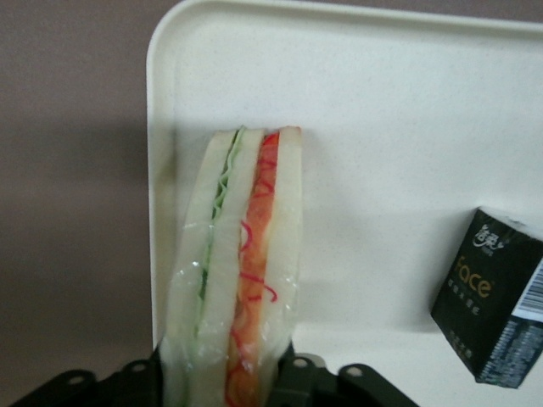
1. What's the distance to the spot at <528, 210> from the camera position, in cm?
The spot at <528, 210> has a depth from the camera of 18.7 cm.
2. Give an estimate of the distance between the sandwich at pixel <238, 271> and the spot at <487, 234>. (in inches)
The segment joining the sandwich at pixel <238, 271> and the spot at <487, 234> has a length of 5.5 in.
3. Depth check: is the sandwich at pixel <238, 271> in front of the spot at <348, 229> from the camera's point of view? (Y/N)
Y.
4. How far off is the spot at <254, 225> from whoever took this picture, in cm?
From where the picture was taken, the spot at <254, 225> is about 12.6 cm away.
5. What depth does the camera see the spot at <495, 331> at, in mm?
From where the picture was taken, the spot at <495, 331> is about 154 mm away.
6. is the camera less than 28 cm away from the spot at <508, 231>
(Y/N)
Y.
